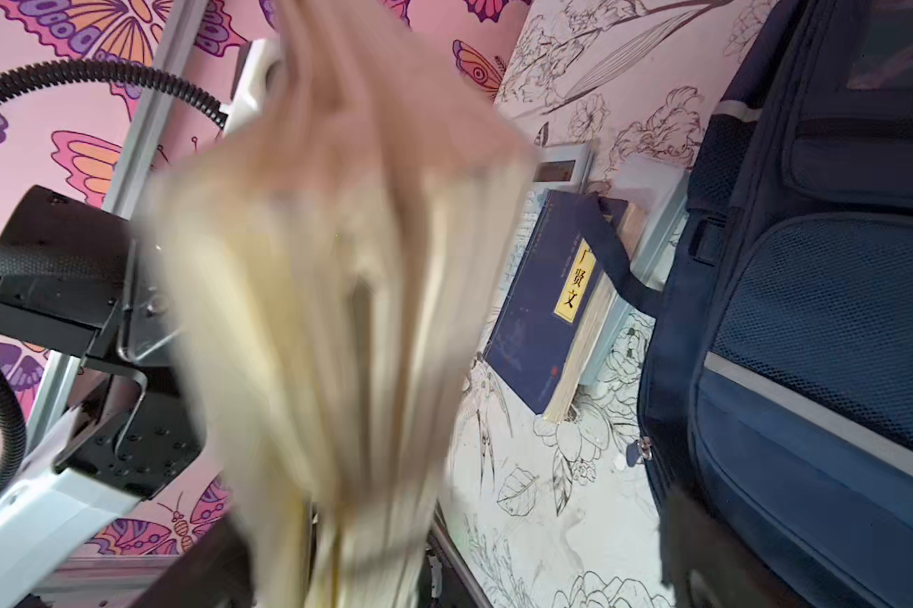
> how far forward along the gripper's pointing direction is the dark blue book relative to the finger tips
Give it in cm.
32.8
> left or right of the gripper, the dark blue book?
right
